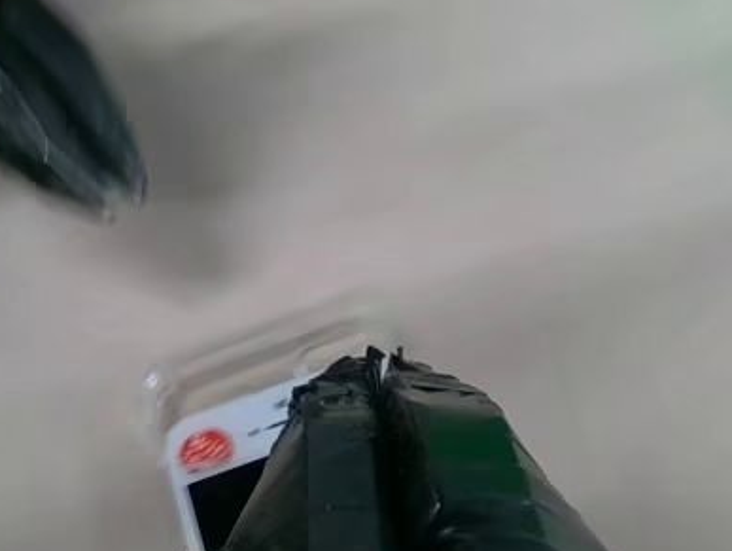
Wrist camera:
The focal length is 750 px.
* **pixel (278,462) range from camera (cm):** 7.4
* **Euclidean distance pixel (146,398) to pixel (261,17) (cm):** 12.8
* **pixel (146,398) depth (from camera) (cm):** 15.7
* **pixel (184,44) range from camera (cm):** 22.3
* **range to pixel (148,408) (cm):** 15.5
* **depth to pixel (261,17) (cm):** 22.9
